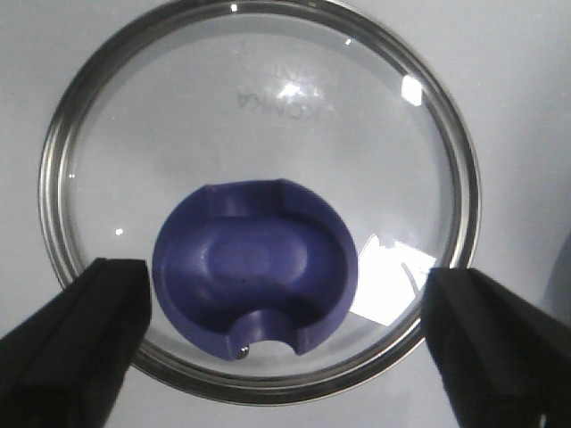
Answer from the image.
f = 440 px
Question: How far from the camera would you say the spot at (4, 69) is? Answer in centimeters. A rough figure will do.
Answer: 17 cm

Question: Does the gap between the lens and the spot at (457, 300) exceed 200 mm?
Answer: no

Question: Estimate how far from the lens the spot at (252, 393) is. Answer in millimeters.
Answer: 199 mm

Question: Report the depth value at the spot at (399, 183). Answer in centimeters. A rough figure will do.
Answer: 18 cm

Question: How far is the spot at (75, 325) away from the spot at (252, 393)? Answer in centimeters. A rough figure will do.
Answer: 14 cm

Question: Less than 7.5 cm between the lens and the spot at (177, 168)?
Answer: no

